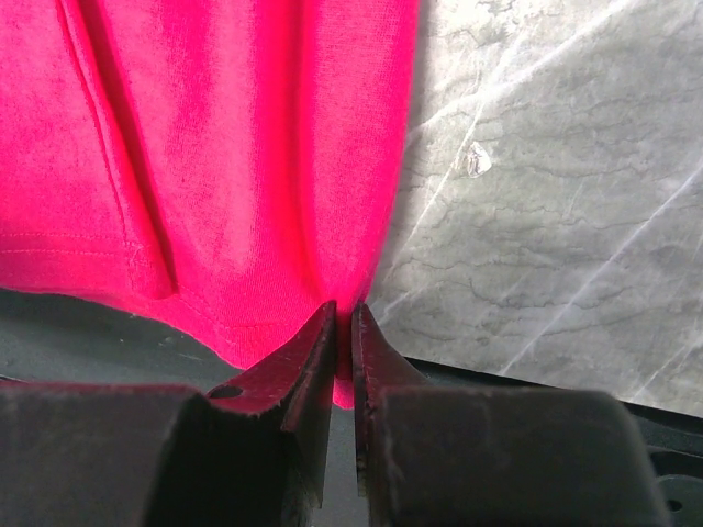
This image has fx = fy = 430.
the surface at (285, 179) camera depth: 5.0 in.
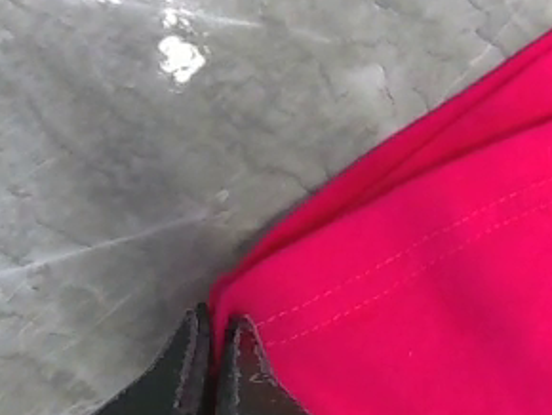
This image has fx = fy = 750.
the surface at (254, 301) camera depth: 6.3 in.
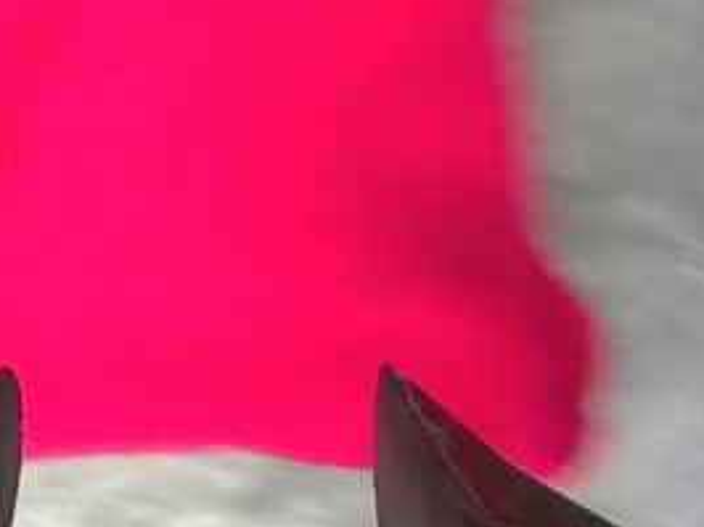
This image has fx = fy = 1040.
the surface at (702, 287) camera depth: 9.6 in.
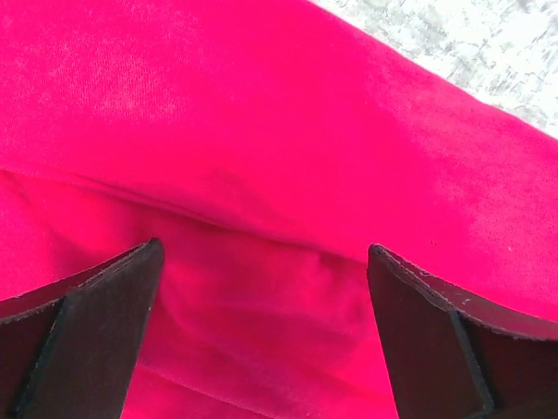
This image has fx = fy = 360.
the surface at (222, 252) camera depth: 6.7 in.
